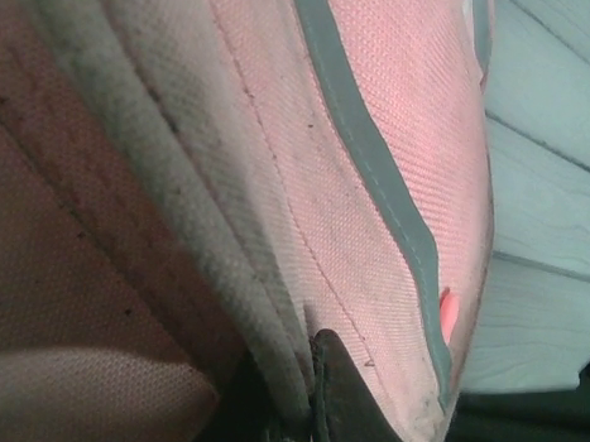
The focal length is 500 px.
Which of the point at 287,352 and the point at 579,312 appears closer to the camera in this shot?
the point at 287,352

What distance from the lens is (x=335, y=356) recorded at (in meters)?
0.08

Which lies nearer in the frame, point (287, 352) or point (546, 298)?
point (287, 352)

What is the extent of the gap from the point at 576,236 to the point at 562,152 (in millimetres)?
119

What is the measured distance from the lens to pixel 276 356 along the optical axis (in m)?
0.07

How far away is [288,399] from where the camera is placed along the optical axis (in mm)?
73

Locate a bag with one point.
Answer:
(389, 77)

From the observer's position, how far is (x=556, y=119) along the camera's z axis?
2.308ft

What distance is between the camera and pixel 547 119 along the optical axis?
2.324ft

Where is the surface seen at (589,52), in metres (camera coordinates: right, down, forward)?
(0.416, -0.238, 0.690)

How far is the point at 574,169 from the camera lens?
0.69 metres

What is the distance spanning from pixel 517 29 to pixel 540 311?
1.345ft

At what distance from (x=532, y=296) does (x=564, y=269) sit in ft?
0.18

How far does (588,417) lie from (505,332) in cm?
56.2

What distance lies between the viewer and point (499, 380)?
0.71 meters

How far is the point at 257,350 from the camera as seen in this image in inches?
2.86

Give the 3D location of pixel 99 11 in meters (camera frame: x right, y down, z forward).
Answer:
(-0.023, -0.025, 0.057)
